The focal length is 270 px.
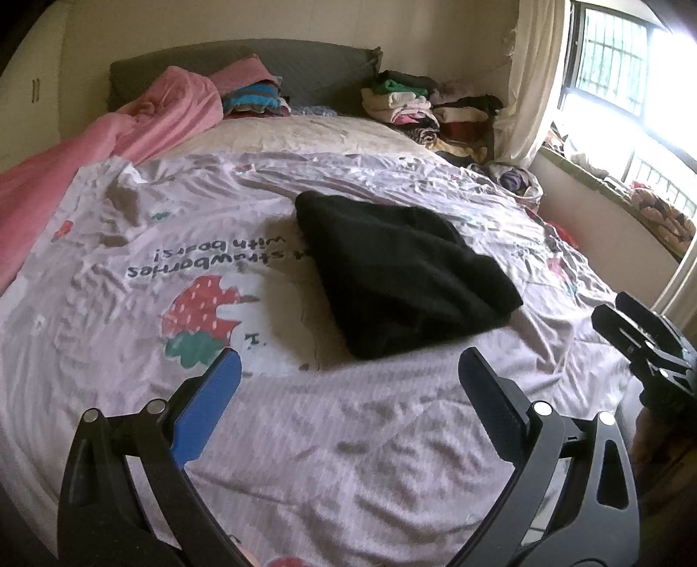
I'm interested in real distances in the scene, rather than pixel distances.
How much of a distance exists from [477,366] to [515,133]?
199.4 cm

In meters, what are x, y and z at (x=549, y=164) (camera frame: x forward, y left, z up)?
(1.412, -1.461, 0.825)

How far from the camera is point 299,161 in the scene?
0.624 meters

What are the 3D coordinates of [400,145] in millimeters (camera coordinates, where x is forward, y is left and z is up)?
(1063, -231, 578)

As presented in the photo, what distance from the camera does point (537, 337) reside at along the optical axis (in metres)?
0.260

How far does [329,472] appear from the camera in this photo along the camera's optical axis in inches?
5.91

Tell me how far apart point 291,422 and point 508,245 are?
18.25 inches

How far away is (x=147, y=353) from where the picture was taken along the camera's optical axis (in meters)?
0.188

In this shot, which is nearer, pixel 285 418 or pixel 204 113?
pixel 285 418

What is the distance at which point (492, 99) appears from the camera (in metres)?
1.595

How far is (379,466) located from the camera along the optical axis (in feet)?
0.521

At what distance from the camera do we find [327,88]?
5.427 ft

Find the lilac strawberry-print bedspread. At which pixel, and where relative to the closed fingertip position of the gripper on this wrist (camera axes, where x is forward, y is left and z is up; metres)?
(131, 244), offset (0.143, 0.293, 0.079)

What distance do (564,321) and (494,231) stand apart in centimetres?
26.0

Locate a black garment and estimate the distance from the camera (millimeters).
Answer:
[405,273], 238 millimeters

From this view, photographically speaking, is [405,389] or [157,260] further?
[157,260]

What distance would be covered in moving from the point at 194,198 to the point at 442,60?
106.84 inches

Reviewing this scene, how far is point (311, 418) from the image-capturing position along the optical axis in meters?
0.177

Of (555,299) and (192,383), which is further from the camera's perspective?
(555,299)
